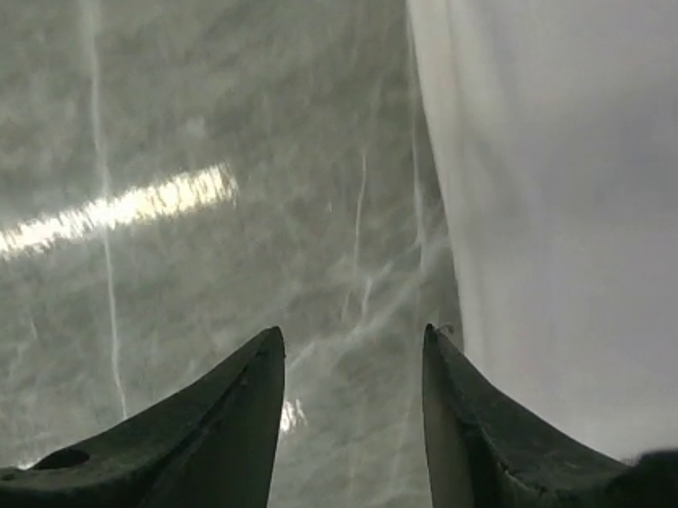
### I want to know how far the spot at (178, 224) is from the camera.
approximately 23.9 cm

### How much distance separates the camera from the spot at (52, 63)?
approximately 23.0 cm

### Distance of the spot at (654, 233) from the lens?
approximately 22.9 cm

